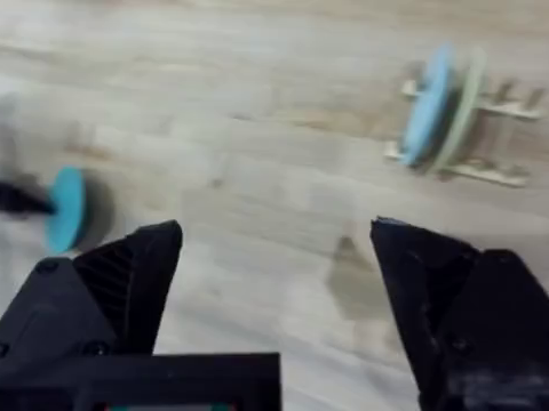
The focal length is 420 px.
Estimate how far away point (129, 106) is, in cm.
55.8
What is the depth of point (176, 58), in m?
0.545
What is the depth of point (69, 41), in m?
0.604
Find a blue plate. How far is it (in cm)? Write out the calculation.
Location: (427, 112)
Opposite edges: (410, 165), (448, 46)
Span in pixels = sqrt((448 - 410)^2 + (165 - 46)^2) = 125 px
Real span ≈ 10.5 cm
Distance from the camera = focal length * real span / span in pixels = 420 * 10.5 / 125 = 35.3 cm
